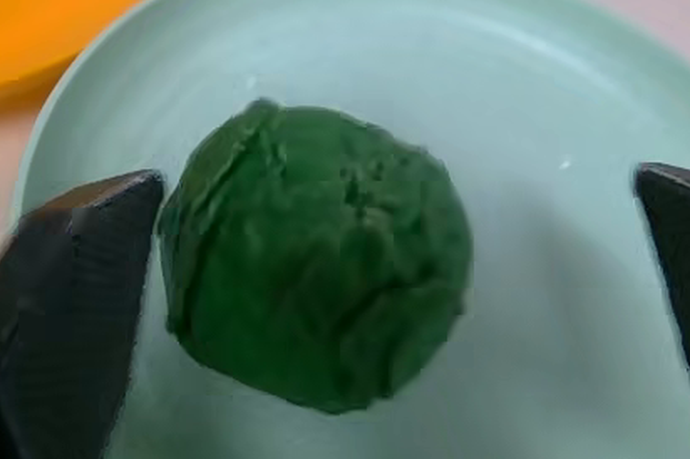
How wide should I open the fingers to get around the ball? About 2.0 in
